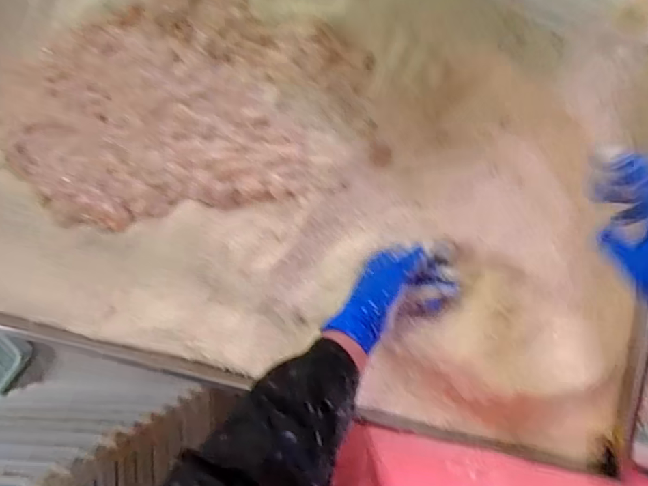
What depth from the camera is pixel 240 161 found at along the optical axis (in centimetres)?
56.4

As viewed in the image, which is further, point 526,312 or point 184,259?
point 184,259

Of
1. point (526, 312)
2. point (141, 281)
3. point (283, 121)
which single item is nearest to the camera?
point (526, 312)

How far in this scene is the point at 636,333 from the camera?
0.463 m

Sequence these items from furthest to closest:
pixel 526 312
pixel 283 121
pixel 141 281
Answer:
pixel 141 281 > pixel 283 121 > pixel 526 312

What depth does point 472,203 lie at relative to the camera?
0.531 m

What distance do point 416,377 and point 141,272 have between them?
0.361m

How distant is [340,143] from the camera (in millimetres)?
537

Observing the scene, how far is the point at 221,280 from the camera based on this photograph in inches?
22.56

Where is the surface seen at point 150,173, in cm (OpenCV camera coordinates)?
(-21.6, -8.8, 59.5)

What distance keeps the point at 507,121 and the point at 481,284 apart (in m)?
0.191

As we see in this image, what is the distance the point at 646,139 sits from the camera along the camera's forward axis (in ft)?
1.532

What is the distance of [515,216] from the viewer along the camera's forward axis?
520mm

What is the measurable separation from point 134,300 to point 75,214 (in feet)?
0.442

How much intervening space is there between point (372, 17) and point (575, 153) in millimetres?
280

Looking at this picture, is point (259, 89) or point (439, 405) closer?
point (439, 405)

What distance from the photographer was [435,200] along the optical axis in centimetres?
53.4

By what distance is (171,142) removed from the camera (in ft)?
1.916

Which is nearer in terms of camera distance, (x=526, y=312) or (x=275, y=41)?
(x=526, y=312)

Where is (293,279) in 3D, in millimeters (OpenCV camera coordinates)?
(-35, 43, 561)

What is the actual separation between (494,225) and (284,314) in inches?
10.56

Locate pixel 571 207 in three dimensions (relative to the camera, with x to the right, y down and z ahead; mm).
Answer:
(280, -41, 504)

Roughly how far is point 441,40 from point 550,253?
270 mm
